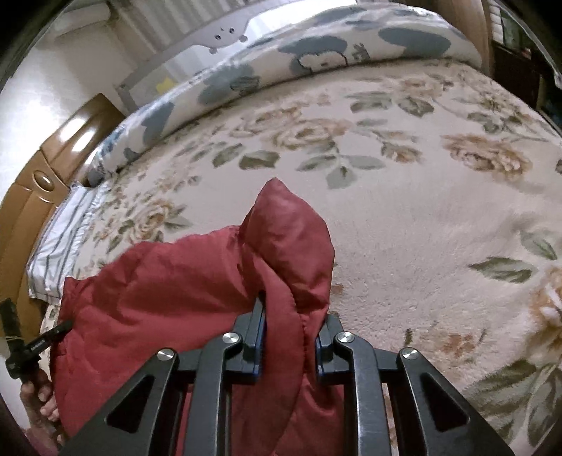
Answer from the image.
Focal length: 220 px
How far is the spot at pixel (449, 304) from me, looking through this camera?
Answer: Somewhere near 5.3 inches.
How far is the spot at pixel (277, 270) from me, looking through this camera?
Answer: Somewhere near 4.2 inches.
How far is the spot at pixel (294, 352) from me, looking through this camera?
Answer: Somewhere near 3.4 inches.
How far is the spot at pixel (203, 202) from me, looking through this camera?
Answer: Somewhere near 13.4 inches.
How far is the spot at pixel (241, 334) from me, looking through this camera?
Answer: Somewhere near 3.2 inches.
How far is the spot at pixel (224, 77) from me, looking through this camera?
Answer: Somewhere near 21.3 inches.
